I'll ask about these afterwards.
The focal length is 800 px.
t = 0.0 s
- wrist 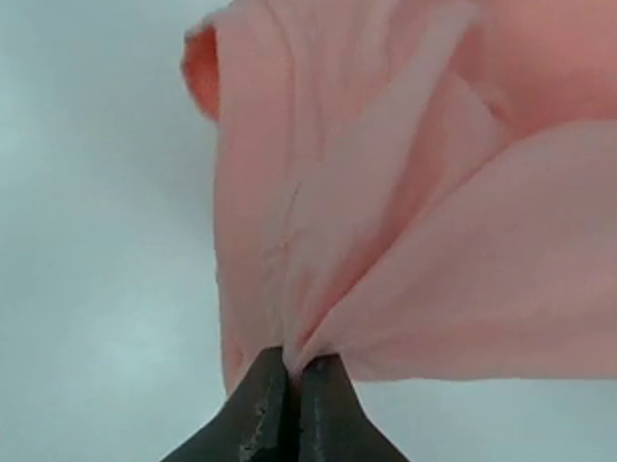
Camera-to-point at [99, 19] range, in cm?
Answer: approximately 35.1 cm
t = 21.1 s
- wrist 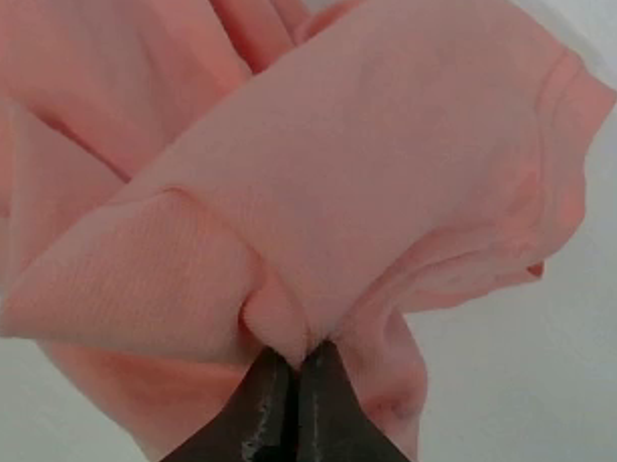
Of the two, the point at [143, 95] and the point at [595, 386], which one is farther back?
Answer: the point at [595, 386]
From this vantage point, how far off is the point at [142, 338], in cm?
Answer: approximately 13.6 cm
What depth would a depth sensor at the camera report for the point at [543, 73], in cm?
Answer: approximately 28.9 cm
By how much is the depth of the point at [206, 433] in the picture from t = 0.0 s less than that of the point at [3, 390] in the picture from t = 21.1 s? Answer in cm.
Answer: 24.2 cm
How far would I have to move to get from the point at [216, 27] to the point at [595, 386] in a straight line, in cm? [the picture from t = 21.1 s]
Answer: approximately 23.0 cm
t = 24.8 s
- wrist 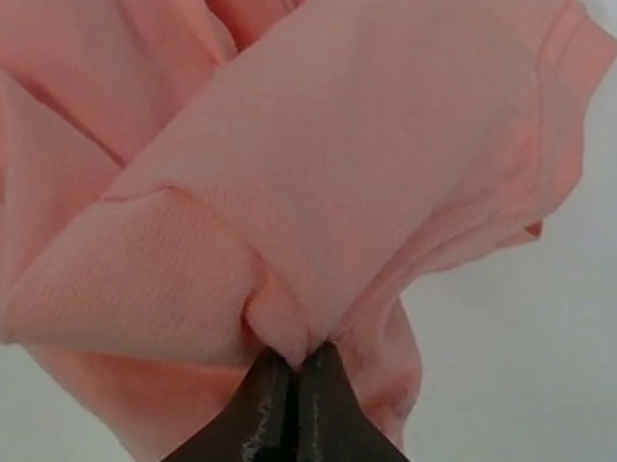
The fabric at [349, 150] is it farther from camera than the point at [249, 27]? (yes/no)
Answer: no
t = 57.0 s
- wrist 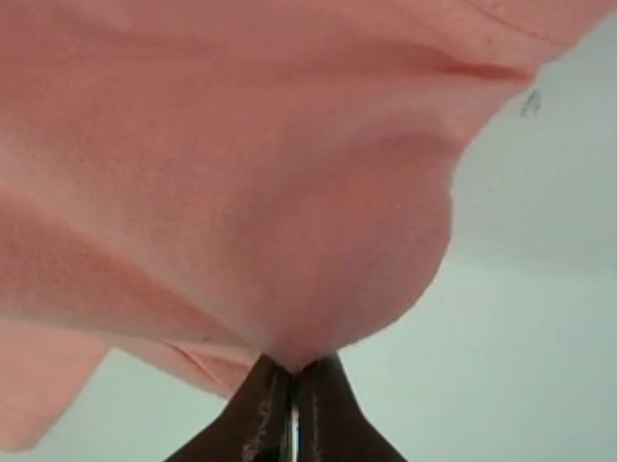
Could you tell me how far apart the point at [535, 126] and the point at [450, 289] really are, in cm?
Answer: approximately 6.2 cm
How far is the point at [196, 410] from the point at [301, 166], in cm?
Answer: approximately 13.8 cm
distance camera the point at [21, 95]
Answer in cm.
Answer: approximately 15.9 cm
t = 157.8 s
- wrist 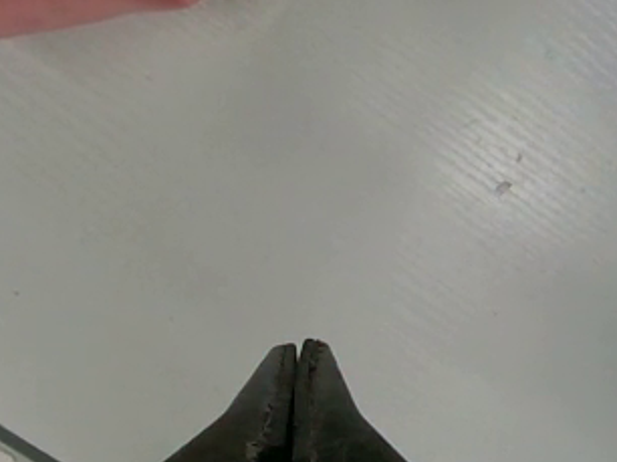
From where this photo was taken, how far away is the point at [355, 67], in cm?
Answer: approximately 25.4 cm
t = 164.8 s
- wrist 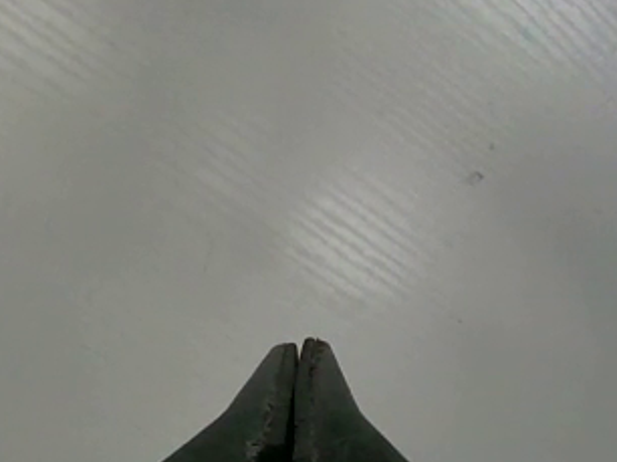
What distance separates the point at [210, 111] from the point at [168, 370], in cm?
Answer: approximately 9.2 cm
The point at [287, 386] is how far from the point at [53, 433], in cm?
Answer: approximately 19.5 cm
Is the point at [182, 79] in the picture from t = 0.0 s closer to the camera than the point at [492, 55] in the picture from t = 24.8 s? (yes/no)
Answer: no
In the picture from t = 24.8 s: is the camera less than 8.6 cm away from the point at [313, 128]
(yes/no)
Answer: no
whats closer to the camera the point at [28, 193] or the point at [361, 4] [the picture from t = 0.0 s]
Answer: the point at [361, 4]
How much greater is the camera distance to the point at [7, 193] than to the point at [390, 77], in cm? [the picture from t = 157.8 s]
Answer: approximately 5.6 cm
